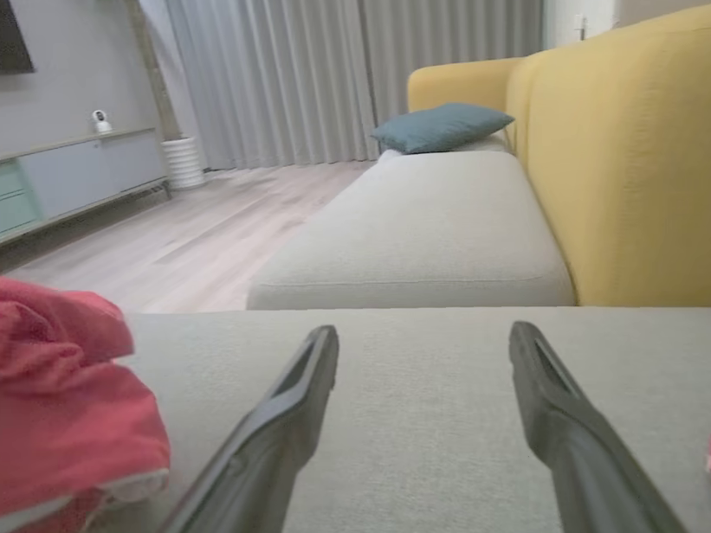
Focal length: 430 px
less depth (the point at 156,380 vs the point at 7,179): The point at 156,380.
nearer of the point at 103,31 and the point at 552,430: The point at 552,430.
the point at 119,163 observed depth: 2.89 m.
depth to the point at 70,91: 3.00 m.
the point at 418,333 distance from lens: 0.45 m.
